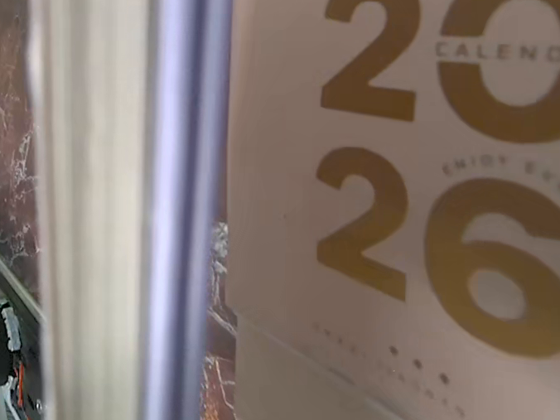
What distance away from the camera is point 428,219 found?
0.519 ft

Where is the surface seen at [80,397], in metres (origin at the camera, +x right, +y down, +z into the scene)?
(-0.019, 0.017, 0.054)

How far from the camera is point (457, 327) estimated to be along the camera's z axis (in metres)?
0.16

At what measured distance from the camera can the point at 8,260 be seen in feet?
1.61

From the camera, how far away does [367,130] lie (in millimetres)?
165

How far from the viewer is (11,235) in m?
0.48

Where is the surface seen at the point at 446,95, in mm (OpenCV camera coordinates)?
(37, -27, 149)

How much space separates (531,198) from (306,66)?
6.6cm

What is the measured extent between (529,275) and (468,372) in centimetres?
2.9

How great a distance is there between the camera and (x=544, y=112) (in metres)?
0.14

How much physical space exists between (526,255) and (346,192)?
0.05 meters

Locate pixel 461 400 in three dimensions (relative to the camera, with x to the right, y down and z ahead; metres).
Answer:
(0.039, 0.041, 0.162)

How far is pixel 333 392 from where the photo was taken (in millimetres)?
196

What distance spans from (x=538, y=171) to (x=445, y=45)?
0.03 meters

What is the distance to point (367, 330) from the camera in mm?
179

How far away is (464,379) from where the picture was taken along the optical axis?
6.33 inches

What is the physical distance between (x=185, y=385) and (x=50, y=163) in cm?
2.5
